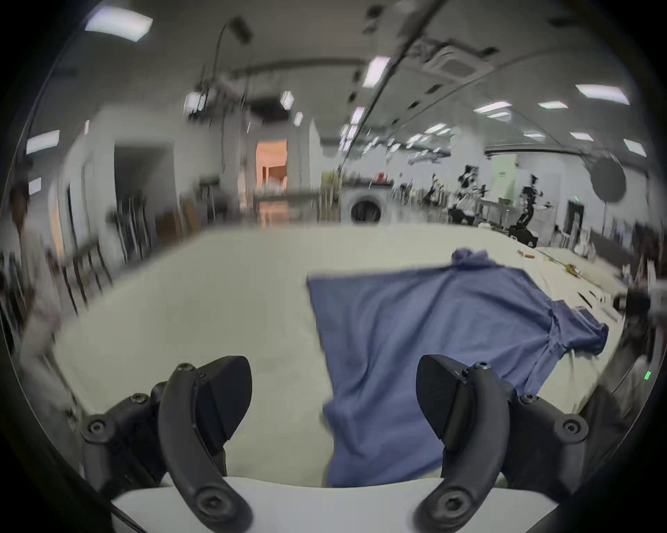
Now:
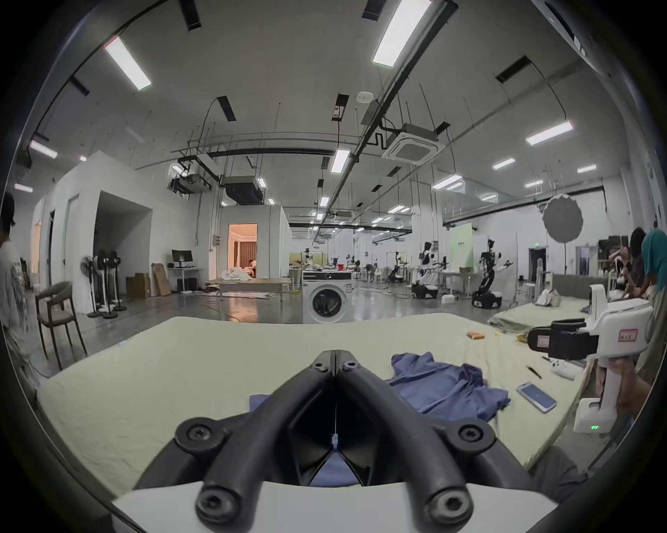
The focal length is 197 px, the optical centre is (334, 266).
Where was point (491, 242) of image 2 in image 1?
[534, 178]
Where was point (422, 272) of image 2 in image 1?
[460, 196]
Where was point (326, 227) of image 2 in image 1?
[359, 144]
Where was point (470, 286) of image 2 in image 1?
[508, 220]
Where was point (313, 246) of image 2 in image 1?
[346, 164]
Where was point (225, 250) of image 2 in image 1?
[254, 173]
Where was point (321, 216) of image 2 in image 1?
[353, 133]
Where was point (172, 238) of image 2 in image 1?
[197, 169]
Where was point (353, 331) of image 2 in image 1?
[403, 230]
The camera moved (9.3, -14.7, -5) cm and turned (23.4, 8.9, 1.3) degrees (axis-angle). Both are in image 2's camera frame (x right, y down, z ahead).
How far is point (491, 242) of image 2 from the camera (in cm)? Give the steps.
In image 1: (534, 178)
Lens distortion: too large to triangulate
Estimated depth ≈ 357.8 cm
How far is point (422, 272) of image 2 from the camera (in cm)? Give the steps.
In image 1: (460, 196)
Lens distortion: too large to triangulate
Estimated depth ≈ 520.2 cm
